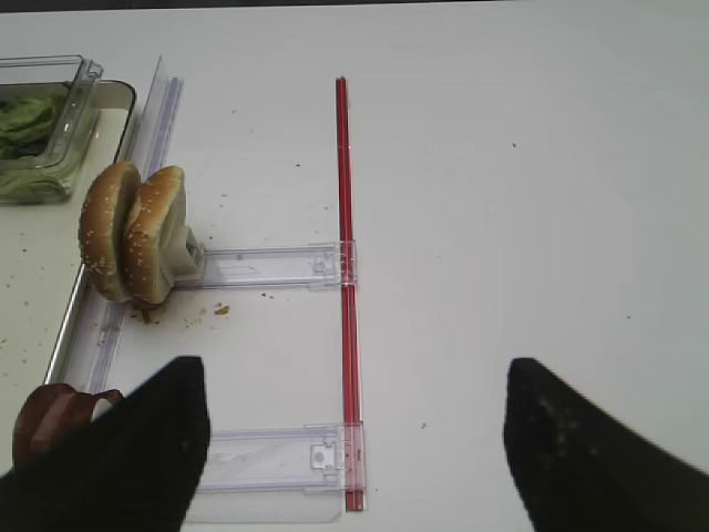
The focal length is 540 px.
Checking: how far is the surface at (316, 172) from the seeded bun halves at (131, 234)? 184mm
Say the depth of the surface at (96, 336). 375mm
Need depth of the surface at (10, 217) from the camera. 437mm
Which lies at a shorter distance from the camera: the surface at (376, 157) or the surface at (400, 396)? the surface at (400, 396)
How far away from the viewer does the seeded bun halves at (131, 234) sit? 327mm
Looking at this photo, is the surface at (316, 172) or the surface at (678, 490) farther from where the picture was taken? the surface at (316, 172)
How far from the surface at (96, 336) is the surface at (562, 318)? 324mm
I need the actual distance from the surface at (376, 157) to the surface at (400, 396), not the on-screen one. 220mm
